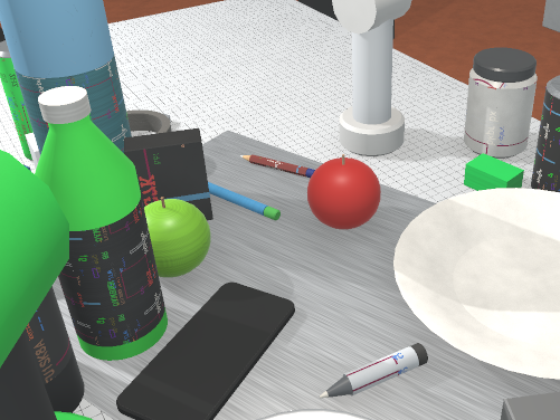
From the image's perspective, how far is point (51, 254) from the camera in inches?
13.55

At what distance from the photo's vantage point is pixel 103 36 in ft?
2.06

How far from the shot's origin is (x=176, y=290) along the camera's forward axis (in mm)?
606

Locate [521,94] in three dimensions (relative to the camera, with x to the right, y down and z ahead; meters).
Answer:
(0.259, -0.124, 0.701)

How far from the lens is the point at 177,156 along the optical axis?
64.5 centimetres

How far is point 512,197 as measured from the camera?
651mm

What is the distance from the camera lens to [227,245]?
655 mm

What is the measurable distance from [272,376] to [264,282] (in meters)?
0.11

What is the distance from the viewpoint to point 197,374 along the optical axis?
0.51 m

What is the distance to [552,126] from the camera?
0.63 meters

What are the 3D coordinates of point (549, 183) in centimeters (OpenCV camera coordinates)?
(27.2, -2.6, 65.9)

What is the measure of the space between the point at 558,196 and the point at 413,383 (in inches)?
10.52

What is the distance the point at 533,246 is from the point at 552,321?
0.324 ft

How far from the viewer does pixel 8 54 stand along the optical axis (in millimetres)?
735

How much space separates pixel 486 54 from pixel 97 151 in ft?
1.50

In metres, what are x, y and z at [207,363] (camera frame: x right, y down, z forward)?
(-0.054, 0.115, 0.522)
